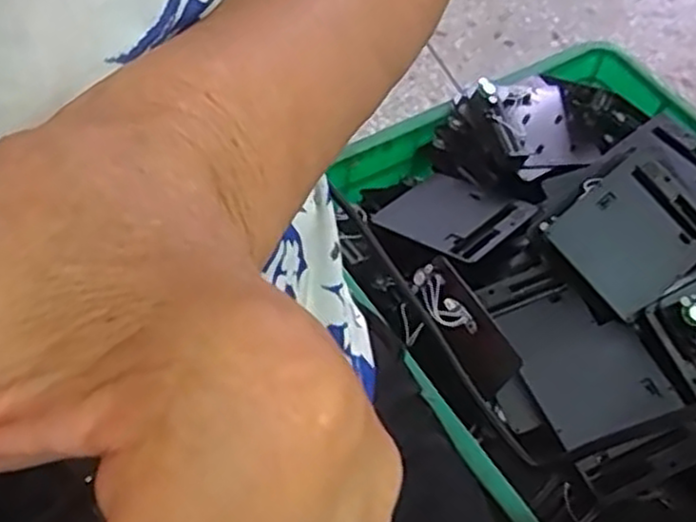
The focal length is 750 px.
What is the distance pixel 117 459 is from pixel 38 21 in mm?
102

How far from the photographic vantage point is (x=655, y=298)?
0.690 meters

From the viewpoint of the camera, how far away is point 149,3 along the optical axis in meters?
0.173

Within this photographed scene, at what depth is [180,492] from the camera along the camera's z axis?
77 mm

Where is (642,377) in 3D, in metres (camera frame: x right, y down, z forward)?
(0.260, 0.103, 0.673)

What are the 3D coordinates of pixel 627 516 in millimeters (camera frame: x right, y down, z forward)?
(237, 217, 644)

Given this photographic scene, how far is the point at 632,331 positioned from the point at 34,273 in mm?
661

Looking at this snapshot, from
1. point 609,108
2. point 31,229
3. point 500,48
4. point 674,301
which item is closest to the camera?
point 31,229

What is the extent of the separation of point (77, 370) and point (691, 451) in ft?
2.099

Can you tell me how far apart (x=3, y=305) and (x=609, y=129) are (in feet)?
2.828

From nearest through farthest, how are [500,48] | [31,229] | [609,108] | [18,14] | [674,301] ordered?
[31,229], [18,14], [674,301], [609,108], [500,48]

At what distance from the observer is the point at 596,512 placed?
63.4 centimetres

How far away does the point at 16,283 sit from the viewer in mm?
96

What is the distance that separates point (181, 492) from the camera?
7.7 centimetres

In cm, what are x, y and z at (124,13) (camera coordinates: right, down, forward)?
(-5.2, -5.7, 17.0)

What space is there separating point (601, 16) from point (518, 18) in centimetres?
17.4

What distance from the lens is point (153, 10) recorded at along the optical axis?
17.4 cm

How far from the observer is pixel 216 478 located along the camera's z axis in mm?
77

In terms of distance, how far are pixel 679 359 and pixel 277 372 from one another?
660 mm

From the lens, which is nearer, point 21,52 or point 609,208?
point 21,52

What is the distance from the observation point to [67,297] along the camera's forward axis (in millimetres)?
94

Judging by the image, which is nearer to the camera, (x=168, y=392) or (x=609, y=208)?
(x=168, y=392)
